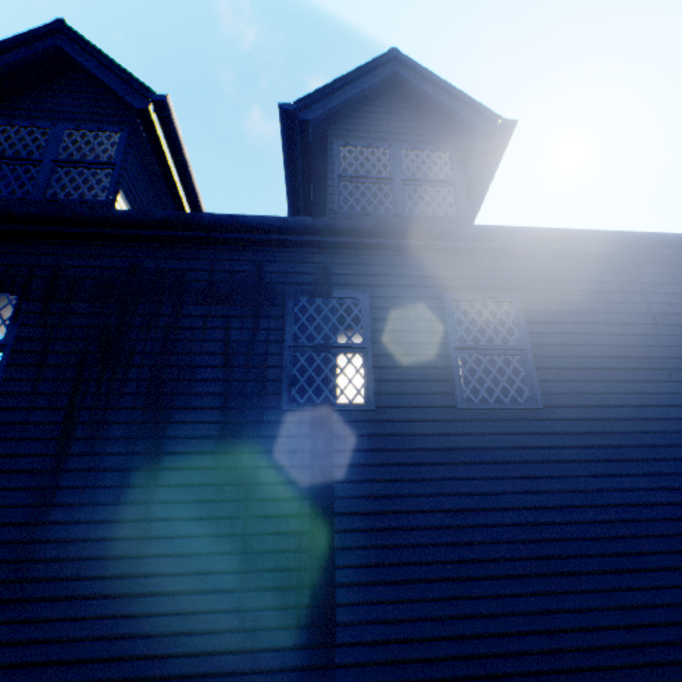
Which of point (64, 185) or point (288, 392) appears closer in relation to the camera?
point (288, 392)

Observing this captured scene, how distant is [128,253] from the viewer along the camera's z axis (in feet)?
19.3

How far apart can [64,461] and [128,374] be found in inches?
42.3

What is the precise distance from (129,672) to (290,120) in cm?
684

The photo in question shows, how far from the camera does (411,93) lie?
771 centimetres

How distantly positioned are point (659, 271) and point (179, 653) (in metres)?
7.46

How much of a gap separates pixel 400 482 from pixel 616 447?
102 inches

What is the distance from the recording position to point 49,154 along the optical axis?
690 cm

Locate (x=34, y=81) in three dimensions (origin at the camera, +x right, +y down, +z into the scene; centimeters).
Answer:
(-462, -389, 751)

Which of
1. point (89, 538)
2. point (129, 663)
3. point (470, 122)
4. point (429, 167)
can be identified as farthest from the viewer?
point (429, 167)

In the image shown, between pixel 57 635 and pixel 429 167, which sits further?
pixel 429 167

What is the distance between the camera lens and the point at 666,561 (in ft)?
14.1

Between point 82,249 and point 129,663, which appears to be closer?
point 129,663

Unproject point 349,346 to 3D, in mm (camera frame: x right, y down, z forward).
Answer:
(119, 87, 5334)

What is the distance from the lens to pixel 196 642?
3.86m

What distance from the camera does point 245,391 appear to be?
5051mm

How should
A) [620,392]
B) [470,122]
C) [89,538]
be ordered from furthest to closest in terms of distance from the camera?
[470,122] → [620,392] → [89,538]

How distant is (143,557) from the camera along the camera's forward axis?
13.7 ft

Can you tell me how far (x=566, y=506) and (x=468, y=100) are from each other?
19.8 feet

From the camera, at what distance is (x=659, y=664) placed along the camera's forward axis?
151 inches

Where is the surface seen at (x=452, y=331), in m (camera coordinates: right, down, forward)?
(1.40, -0.10, 5.49)

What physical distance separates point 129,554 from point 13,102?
7.02 m

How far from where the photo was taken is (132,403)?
4934 millimetres
